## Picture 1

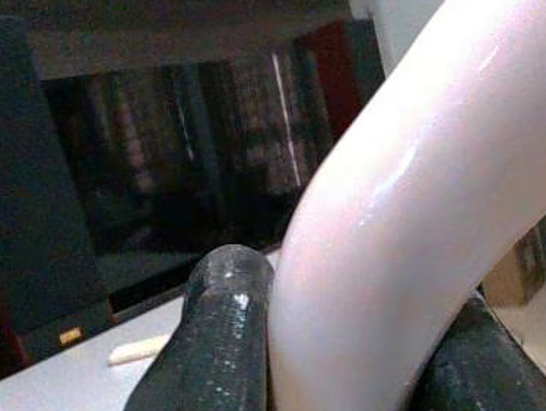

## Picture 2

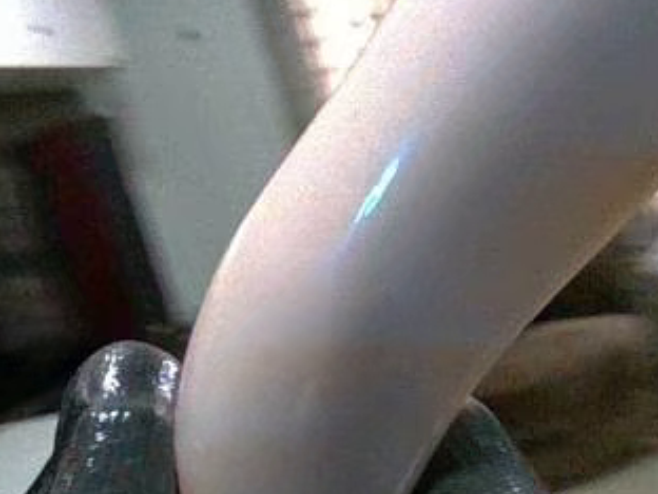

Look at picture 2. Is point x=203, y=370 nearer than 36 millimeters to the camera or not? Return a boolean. False
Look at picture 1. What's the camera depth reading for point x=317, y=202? Roughly 67 millimeters
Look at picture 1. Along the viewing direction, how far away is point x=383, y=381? Roughly 65 millimeters
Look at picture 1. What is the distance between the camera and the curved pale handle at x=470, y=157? Roughly 60 millimeters
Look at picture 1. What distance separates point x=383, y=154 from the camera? Roughly 63 millimeters
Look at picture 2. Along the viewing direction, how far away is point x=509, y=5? Roughly 63 millimeters
